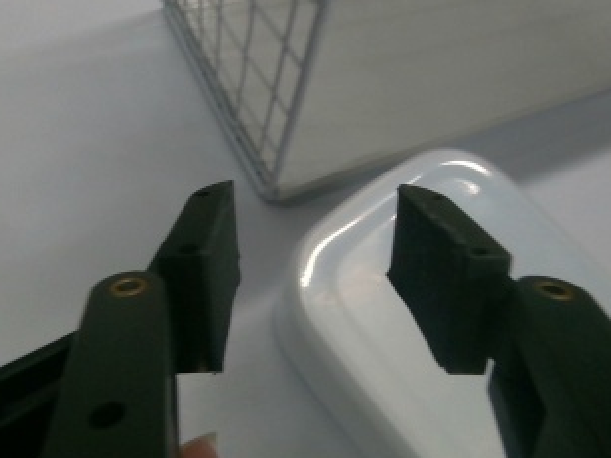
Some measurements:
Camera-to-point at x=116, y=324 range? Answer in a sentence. The picture puts the point at x=116, y=324 at a depth of 6.5 cm.
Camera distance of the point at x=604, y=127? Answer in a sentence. Seen from the camera, the point at x=604, y=127 lies at a depth of 32.1 cm.
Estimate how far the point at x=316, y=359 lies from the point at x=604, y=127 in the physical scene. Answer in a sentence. The point at x=604, y=127 and the point at x=316, y=359 are 28.2 cm apart.
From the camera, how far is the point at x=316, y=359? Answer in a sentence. From where the picture was taken, the point at x=316, y=359 is about 19.3 cm away.
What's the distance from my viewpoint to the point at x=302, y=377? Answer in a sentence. Seen from the camera, the point at x=302, y=377 lies at a depth of 19.3 cm.
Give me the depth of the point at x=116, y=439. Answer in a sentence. Measured from the camera, the point at x=116, y=439 is 4.8 cm away.
